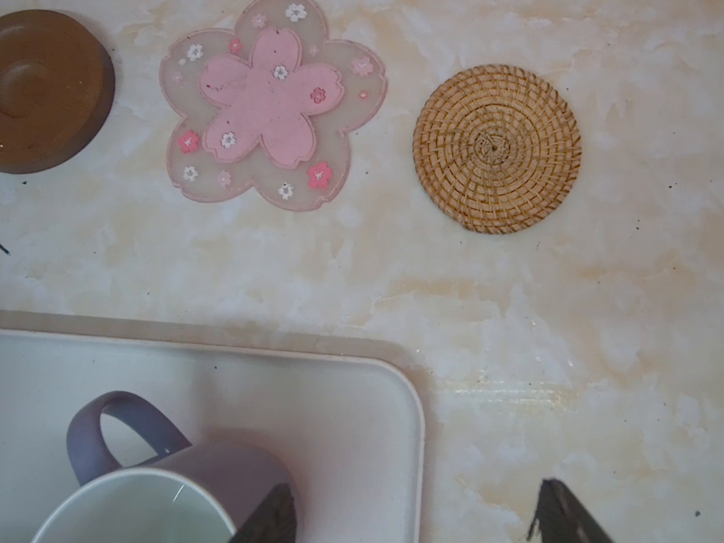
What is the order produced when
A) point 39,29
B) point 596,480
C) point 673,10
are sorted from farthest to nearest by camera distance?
point 39,29
point 673,10
point 596,480

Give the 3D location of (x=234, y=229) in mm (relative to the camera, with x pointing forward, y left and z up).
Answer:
(279, 78, 25)

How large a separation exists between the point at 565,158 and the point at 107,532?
302mm

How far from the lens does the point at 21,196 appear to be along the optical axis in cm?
30.2

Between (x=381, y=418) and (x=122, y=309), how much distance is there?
170 mm

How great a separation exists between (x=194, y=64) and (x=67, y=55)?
0.276ft

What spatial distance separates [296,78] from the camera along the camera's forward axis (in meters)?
0.30

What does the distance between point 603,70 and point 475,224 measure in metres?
0.14

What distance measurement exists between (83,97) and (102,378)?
0.17 m

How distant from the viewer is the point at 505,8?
0.29 metres

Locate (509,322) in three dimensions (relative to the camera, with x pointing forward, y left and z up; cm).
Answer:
(24.4, -9.1, -2.9)

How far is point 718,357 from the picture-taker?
22.4cm

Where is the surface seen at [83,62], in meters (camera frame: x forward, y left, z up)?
(0.309, 0.185, 0.132)

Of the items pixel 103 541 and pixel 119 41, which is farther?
pixel 119 41

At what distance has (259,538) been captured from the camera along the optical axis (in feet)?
0.27

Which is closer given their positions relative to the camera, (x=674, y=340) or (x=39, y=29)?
(x=674, y=340)

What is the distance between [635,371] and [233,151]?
283 mm

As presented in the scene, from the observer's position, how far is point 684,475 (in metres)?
0.21

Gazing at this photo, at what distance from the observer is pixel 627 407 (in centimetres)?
22.6

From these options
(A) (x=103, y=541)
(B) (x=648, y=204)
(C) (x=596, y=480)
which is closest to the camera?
(A) (x=103, y=541)

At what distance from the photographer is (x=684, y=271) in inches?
9.31

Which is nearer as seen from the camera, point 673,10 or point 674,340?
point 674,340

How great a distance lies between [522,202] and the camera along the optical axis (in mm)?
254
